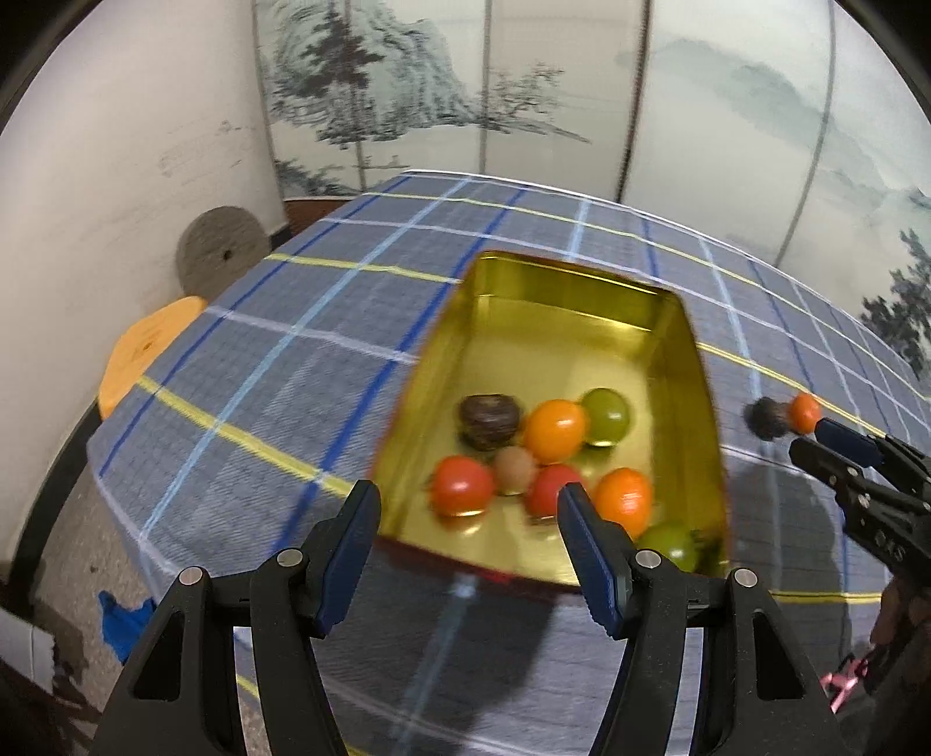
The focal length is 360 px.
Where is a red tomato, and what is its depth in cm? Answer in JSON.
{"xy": [464, 484], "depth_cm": 17.1}
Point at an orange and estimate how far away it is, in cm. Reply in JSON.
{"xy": [557, 426], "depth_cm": 18.7}
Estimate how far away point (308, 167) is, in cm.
120.1
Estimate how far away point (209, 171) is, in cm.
97.5
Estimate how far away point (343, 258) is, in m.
0.363
